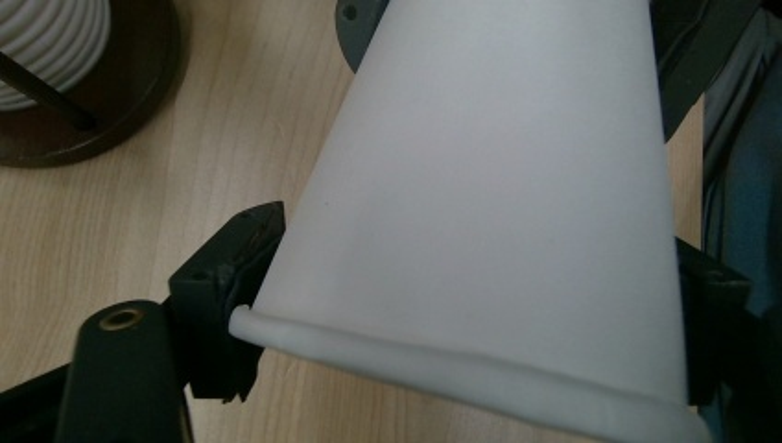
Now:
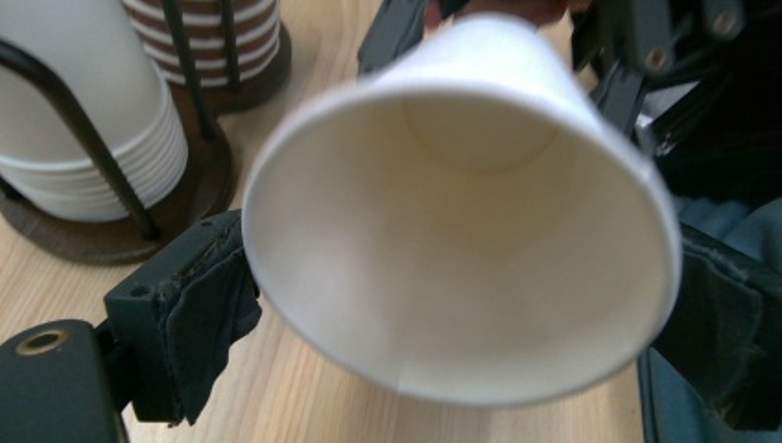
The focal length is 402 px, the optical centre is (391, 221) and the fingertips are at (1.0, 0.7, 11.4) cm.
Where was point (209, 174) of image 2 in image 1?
[144, 30]
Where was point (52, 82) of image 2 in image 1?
out of view
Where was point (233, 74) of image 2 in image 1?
out of view
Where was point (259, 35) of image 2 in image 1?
out of view
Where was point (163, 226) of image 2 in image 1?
[95, 112]
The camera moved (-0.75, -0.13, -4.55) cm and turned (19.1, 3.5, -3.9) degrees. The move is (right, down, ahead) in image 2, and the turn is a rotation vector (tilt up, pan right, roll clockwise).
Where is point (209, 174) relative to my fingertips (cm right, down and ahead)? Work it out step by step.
Match in image 1: (144, 30)
Lens distortion: small
Without the rotation = (144, 30) rotated by (-19.1, -3.5, 3.9) degrees = (144, 157)
Parallax in x = 144 − 209 = -65 px
Pixels from centre = 144 − 391 = -247 px
Depth = (focal length × move right − pixels from centre × move ahead) / parallax = (402 × (-0.75) − (-247) × (-4.55)) / (-65) = (-301.5 − 1123.85) / (-65) = -1425.35 / (-65) = 21.9 cm
Right of the camera = (x − centre x) × depth / focal length = (209 − 391) × 21.9 / 402 = -9.9 cm
Down from the camera = (y − centre y) × depth / focal length = (174 − 221) × 21.9 / 402 = -2.6 cm
From the fingertips = (right, down, depth) − fingertips = (-9.9, -2.6, 21.9) − (1.0, 0.7, 11.4) = (-10.9, -3.3, 10.5) cm
Between the fingers? no
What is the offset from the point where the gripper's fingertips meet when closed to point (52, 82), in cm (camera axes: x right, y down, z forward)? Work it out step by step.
Match in image 1: out of view, so can't triangulate
Estimated depth ≈ 10.5 cm
Right of the camera = (x − centre x) × depth / focal length = (52 − 391) × 10.5 / 402 = -8.9 cm
Down from the camera = (y − centre y) × depth / focal length = (82 − 221) × 10.5 / 402 = -3.6 cm
From the fingertips = (right, down, depth) − fingertips = (-8.9, -3.6, 10.5) − (1.0, 0.7, 11.4) = (-9.9, -4.3, -0.9) cm
Between the fingers? no
